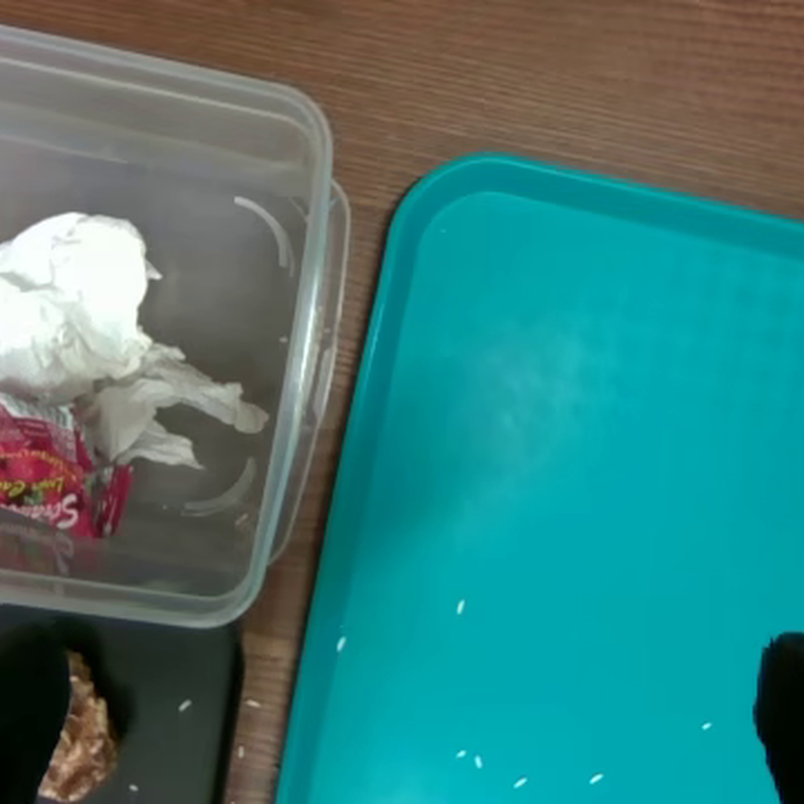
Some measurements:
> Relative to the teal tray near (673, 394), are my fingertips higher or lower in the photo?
lower
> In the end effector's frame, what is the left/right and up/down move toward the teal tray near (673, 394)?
right: 128 mm; down: 81 mm
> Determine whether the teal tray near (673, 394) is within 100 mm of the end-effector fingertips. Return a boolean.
false
